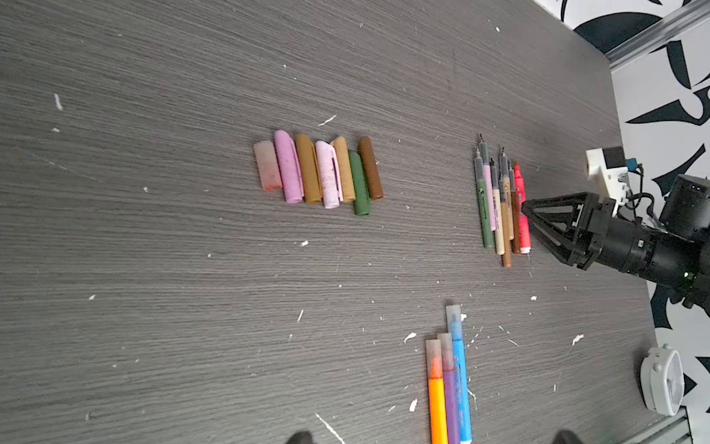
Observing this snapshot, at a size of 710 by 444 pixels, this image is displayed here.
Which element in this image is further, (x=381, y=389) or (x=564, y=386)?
(x=564, y=386)

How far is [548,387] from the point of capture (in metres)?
0.448

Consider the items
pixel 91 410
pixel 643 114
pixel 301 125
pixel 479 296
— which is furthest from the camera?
pixel 643 114

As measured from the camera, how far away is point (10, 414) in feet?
0.805

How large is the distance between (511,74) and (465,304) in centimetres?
35.8

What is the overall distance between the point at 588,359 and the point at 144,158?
585 mm

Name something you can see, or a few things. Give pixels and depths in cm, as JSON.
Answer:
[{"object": "pale cap", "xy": [454, 319], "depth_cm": 39.0}, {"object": "table", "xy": [112, 268], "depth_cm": 28.1}]

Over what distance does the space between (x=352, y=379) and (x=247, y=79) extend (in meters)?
0.260

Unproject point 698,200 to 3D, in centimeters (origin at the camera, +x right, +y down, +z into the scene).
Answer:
(35.8, -2.2, 33.1)

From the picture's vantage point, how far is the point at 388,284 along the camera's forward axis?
372mm

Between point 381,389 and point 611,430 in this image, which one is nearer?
point 381,389

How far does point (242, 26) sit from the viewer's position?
0.364 m

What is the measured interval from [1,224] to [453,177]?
37.4 centimetres

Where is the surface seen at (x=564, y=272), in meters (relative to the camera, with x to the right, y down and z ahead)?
(0.320, 0.072, 0.519)

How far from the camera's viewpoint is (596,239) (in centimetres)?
38.2

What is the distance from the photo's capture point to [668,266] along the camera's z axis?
14.16 inches

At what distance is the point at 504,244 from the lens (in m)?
0.455

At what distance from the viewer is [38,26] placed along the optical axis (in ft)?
0.972
